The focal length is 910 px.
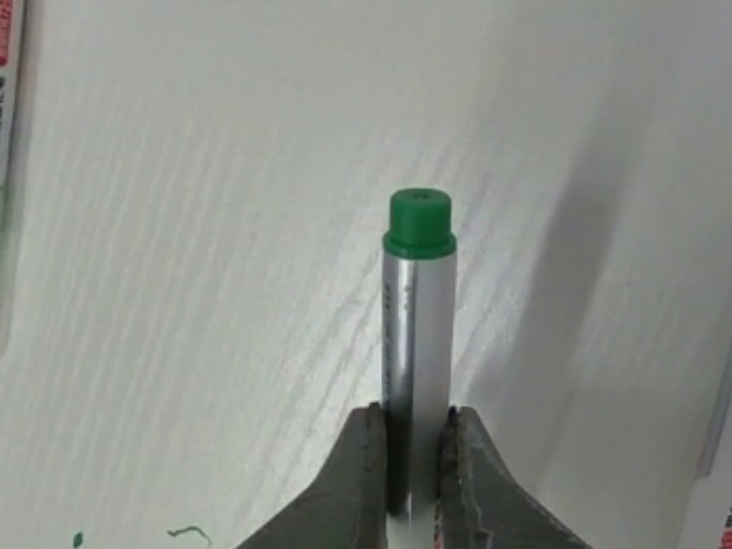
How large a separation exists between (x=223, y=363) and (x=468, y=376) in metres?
0.05

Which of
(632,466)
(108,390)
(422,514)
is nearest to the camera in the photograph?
(422,514)

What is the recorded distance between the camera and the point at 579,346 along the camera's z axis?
16.1 cm

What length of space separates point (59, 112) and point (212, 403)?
0.07 metres

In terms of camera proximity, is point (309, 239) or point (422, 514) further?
point (309, 239)

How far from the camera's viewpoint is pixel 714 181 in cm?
15.1

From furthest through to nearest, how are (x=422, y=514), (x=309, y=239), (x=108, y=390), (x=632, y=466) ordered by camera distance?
(x=108, y=390), (x=309, y=239), (x=632, y=466), (x=422, y=514)

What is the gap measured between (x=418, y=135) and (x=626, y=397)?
0.202ft

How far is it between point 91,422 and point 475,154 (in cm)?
10.5

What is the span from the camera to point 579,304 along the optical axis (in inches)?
6.33

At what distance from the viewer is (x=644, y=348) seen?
0.16 metres

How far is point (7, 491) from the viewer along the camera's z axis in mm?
216

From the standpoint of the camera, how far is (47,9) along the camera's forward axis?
20.5 cm

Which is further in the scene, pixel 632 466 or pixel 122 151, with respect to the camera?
pixel 122 151

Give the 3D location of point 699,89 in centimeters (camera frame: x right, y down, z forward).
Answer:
(5.7, -3.1, 15.2)

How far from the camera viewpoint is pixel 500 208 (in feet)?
0.55

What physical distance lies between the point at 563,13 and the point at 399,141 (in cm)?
3.8

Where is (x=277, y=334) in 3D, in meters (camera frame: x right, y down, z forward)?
(-0.017, 0.012, 0.185)

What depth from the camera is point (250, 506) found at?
0.19 metres

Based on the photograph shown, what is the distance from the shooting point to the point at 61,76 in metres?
0.20

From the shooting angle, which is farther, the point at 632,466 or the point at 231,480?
the point at 231,480

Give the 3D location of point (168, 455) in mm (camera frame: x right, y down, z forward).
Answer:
(-42, 39, 197)

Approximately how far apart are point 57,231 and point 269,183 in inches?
2.13
